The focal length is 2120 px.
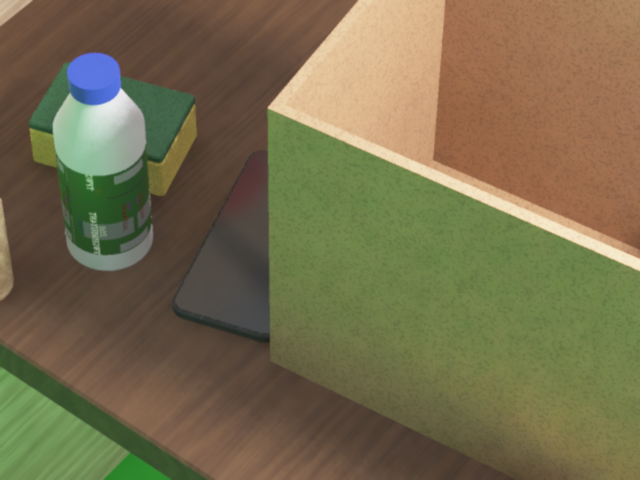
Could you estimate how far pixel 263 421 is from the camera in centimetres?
125.4

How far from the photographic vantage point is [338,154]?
1.11 metres

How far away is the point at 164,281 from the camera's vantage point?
52.05 inches

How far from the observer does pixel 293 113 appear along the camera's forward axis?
1.11 m

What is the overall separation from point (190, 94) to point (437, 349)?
28.9 cm

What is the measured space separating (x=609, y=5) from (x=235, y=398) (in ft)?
1.05

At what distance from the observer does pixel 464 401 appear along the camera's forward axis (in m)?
1.20

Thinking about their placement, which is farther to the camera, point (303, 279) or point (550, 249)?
point (303, 279)

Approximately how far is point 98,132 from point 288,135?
0.542 feet

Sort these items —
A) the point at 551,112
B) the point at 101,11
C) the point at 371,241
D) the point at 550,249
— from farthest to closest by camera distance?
1. the point at 101,11
2. the point at 551,112
3. the point at 371,241
4. the point at 550,249

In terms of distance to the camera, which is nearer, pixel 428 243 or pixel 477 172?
pixel 428 243

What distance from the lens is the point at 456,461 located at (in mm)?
1237

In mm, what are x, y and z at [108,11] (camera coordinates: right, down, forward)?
(-148, -159, 1479)

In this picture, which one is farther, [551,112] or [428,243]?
[551,112]

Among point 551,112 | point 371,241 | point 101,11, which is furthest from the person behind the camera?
point 101,11

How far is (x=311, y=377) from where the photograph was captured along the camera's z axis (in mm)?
1271

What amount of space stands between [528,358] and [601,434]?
6.0 cm

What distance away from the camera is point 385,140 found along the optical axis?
4.219 feet

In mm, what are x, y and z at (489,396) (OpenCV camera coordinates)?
(95, 88, 1187)

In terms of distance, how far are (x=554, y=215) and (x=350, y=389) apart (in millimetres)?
196

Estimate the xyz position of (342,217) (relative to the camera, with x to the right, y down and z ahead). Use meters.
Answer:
(0.012, -0.012, 1.146)

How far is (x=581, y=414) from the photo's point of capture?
3.781 feet

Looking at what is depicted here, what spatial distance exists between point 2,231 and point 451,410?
291 millimetres
